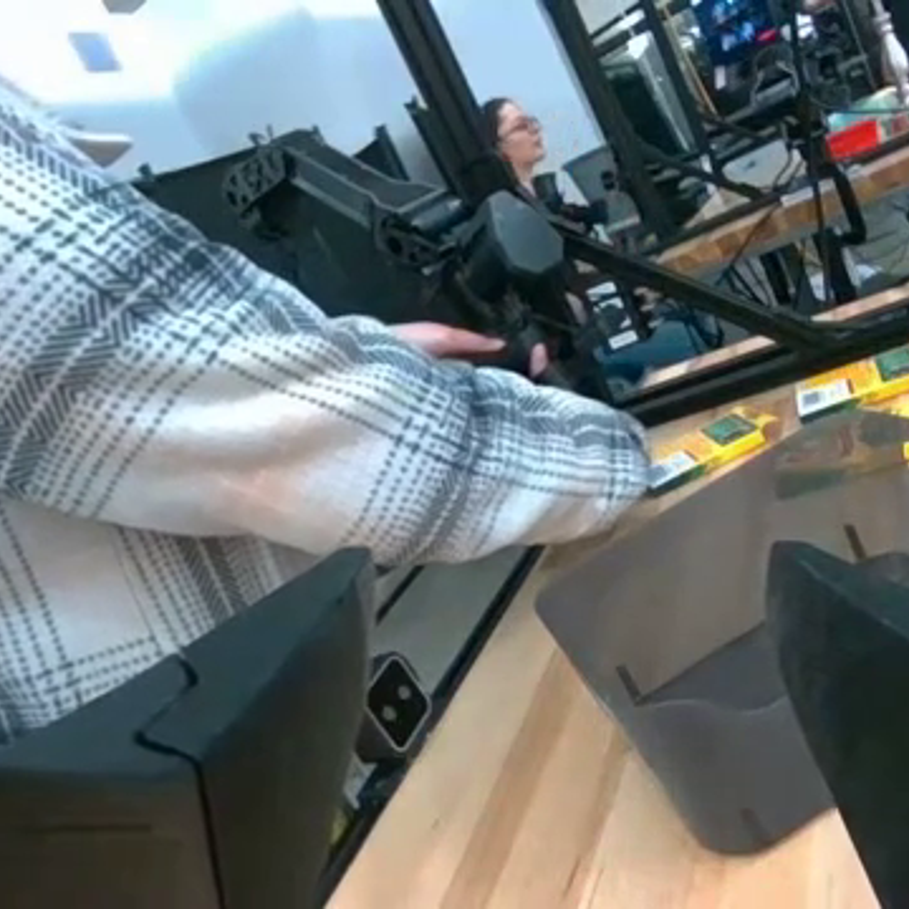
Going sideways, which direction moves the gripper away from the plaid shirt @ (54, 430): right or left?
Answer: right
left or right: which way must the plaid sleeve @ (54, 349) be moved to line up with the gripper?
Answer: right
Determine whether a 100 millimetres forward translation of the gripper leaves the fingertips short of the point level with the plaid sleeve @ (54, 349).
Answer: yes
